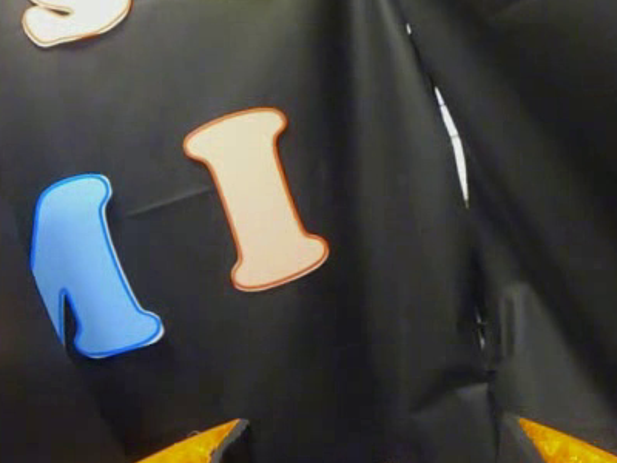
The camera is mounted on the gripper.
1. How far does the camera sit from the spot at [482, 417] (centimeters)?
78.3cm, roughly.
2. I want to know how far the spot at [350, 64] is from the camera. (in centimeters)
The spot at [350, 64] sits about 79.7cm away.
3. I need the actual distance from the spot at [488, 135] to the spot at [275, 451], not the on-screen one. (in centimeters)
roughly 70.4cm
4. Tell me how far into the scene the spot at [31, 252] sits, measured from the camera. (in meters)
The camera is 0.662m from the spot at [31, 252].
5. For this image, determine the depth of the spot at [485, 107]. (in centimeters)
It's about 60.8cm away.
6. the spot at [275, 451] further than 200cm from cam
No.
